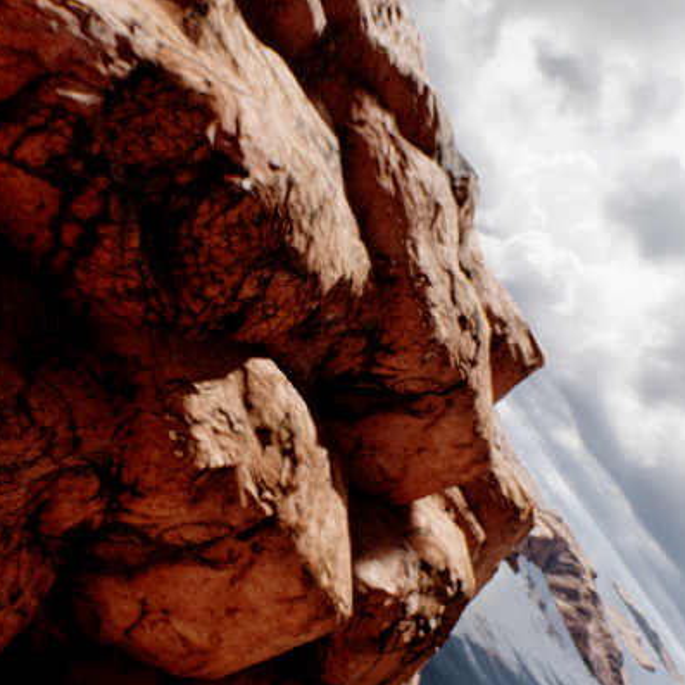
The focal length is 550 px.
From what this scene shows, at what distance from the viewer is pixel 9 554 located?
1749cm

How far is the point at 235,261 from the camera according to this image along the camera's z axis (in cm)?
1997

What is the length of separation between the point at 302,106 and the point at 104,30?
11732mm

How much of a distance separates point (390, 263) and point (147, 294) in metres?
15.1

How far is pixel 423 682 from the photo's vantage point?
57.9 meters

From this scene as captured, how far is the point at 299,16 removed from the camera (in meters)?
27.3

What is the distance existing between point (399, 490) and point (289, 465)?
588 inches

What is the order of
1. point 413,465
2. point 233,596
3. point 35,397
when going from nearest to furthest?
1. point 35,397
2. point 233,596
3. point 413,465

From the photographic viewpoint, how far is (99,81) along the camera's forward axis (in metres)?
17.0

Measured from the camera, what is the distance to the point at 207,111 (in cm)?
1850

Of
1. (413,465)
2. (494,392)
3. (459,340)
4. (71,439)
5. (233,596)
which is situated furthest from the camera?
(494,392)

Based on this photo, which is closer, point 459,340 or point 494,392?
point 459,340

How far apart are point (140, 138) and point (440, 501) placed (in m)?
41.2

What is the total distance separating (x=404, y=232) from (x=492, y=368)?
1529 cm

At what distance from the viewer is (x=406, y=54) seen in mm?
40238

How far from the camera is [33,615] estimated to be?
1974 cm

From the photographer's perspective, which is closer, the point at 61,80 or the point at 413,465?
the point at 61,80

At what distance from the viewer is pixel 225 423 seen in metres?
21.1

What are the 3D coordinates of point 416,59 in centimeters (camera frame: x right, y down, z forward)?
(496, -1984, 4185)

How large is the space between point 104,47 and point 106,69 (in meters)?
0.68

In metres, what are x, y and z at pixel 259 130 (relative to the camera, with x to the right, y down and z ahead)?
(-3.06, -7.60, 20.33)

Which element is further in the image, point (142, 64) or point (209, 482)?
point (209, 482)

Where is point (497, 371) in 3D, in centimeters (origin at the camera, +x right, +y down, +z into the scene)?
(1110, 229, 4221)
